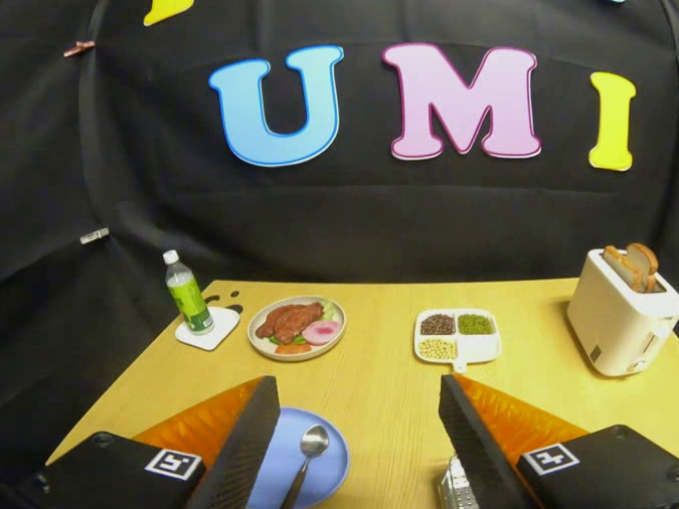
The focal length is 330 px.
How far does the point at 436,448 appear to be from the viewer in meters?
0.352

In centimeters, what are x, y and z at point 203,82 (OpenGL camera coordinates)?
(-35.4, 49.7, -68.1)

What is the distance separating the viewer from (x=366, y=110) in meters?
0.662

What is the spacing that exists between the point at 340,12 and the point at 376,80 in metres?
0.222

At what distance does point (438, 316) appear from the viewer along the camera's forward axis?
635mm

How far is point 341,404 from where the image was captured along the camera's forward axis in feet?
1.515

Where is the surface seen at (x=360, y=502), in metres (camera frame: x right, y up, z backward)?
(0.018, -0.336, -0.281)

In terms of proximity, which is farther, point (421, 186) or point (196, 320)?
point (421, 186)

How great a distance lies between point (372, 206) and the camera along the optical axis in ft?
2.536

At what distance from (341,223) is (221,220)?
33.5cm

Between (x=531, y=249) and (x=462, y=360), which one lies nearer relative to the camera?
(x=462, y=360)

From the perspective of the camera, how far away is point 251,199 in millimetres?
820

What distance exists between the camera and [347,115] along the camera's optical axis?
676 mm

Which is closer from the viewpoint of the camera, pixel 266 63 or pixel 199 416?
pixel 199 416

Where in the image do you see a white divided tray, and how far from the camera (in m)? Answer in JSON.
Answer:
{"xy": [459, 336], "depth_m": 0.556}

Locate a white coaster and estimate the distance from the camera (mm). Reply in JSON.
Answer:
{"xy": [209, 330], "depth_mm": 684}

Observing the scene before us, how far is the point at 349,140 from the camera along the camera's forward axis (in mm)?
705

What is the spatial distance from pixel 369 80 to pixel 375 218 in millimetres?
374

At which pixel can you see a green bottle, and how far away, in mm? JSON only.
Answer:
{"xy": [186, 293], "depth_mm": 643}

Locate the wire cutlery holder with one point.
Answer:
(457, 493)

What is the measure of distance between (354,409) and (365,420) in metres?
0.031

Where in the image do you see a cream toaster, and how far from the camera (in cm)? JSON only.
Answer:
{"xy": [623, 314], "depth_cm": 33.9}

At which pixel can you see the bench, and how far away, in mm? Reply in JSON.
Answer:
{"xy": [378, 382], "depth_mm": 500}
